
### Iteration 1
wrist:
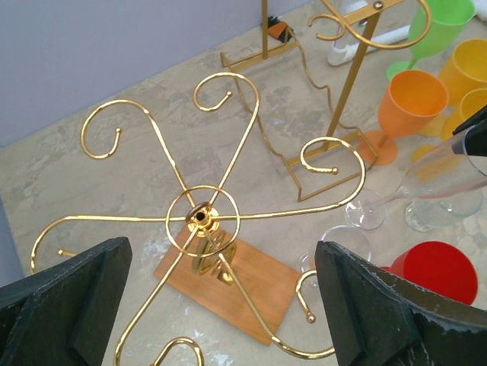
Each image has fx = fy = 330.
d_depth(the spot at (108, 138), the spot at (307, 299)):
12.1 cm
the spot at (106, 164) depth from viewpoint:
62.0 cm

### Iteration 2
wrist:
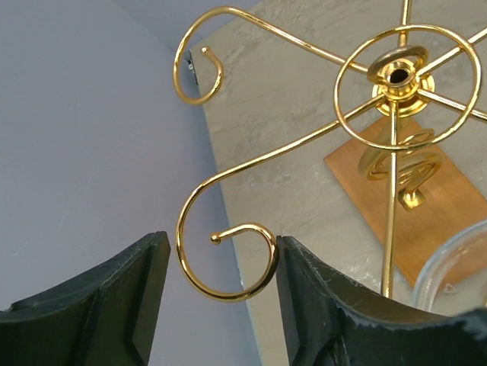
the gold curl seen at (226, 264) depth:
51.2 cm
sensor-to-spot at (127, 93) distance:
47.3 cm
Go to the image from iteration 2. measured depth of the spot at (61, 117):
35.7 cm
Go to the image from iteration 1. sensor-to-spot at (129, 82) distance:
68.0 cm

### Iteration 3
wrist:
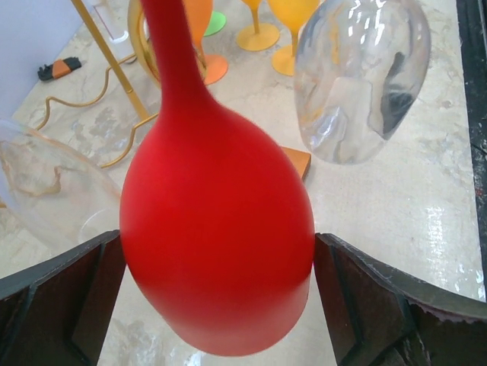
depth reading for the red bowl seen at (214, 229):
10.0 cm

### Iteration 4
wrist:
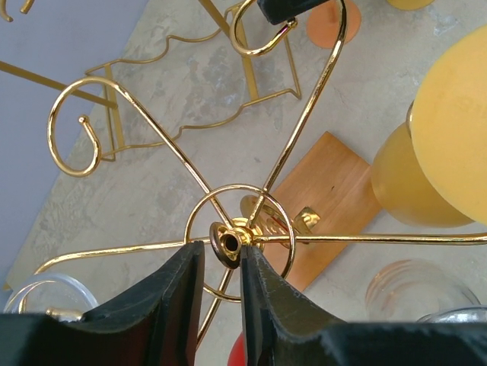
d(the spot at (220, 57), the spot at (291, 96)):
13.6 cm
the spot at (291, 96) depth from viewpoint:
48.3 cm
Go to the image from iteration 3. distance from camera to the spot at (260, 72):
51.6 cm
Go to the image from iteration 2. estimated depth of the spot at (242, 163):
53.9 cm
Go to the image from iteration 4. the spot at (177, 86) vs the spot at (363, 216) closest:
The spot at (363, 216)
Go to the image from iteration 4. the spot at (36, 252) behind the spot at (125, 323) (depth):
56.0 cm
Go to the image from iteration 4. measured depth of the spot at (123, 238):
55.7 cm
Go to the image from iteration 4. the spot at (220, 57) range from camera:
52.4 cm
